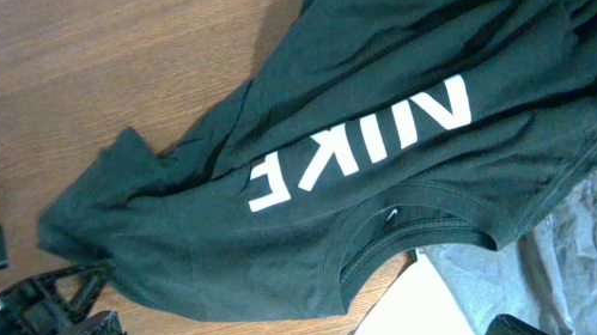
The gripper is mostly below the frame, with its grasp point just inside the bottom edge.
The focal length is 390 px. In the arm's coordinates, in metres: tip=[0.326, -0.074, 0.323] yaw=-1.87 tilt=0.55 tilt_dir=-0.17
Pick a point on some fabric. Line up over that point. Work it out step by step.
Fabric: at (446, 92)
Going straight down, the gripper lands at: (328, 259)
Error right in the picture ≈ 0.114 m
Error up in the picture ≈ 0.163 m
Picture right, in the arm's axes = (cos(yaw), sin(yaw)) = (cos(-1.87), sin(-1.87)) = (-0.295, -0.956)
Picture up, in the arm's axes = (-sin(yaw), cos(yaw)) = (0.956, -0.295)
Move = error right * picture right + error up * picture up = 0.114 * (-0.295, -0.956) + 0.163 * (0.956, -0.295) = (0.122, -0.157) m
Goal = tip + move = (0.326, -0.074) + (0.122, -0.157) = (0.448, -0.231) m
Length of the move = sqrt(0.122^2 + (-0.157)^2) = 0.199 m
Lined up to begin with (within 0.02 m)? 0.199 >= 0.02, so no
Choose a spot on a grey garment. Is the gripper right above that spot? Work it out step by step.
Grey garment: at (590, 278)
Going straight down, the gripper lands at: (328, 259)
Error right in the picture ≈ 0.247 m
Error up in the picture ≈ -0.013 m
Picture right, in the arm's axes = (cos(yaw), sin(yaw)) = (cos(-1.87), sin(-1.87)) = (-0.295, -0.956)
Picture up, in the arm's axes = (-sin(yaw), cos(yaw)) = (0.956, -0.295)
Move = error right * picture right + error up * picture up = 0.247 * (-0.295, -0.956) + (-0.013) * (0.956, -0.295) = (-0.085, -0.232) m
Goal = tip + move = (0.326, -0.074) + (-0.085, -0.232) = (0.241, -0.306) m
Length of the move = sqrt((-0.085)^2 + (-0.232)^2) = 0.247 m
Lined up (within 0.02 m)? 0.247 >= 0.02, so no
